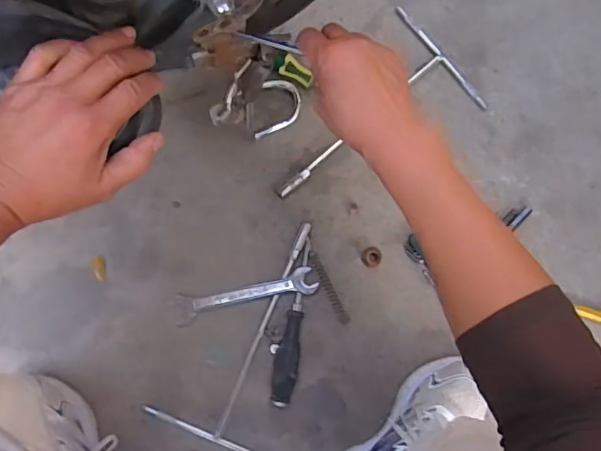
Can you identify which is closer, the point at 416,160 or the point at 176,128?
the point at 416,160

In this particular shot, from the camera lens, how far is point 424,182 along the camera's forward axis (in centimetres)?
38.1

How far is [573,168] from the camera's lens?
0.701 metres

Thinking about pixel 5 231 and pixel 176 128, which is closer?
pixel 5 231

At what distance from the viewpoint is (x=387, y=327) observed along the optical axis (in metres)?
0.673

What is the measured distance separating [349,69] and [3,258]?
51.4 cm

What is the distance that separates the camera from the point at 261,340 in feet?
2.174

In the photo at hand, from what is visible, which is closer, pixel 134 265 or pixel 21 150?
pixel 21 150

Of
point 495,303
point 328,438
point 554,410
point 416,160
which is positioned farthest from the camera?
point 328,438

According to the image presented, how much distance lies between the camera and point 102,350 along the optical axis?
0.650 metres

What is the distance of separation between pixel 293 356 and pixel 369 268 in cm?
14.9

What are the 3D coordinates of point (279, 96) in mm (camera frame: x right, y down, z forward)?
(-27, -168, 678)

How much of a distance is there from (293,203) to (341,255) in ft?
0.305

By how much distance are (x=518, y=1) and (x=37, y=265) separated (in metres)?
0.721

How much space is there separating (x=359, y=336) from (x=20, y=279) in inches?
17.10

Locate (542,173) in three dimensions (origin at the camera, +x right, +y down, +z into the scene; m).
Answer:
(0.324, -0.070, 0.700)

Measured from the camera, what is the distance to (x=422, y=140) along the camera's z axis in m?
0.381

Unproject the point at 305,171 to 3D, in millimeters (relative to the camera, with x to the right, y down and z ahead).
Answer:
(7, -69, 673)

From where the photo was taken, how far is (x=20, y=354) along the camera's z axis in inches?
25.37

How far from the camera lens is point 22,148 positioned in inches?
13.23

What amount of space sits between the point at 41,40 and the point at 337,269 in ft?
1.448

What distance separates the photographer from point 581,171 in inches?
27.66

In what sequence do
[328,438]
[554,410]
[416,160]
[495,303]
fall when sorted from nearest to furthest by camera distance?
[554,410]
[495,303]
[416,160]
[328,438]
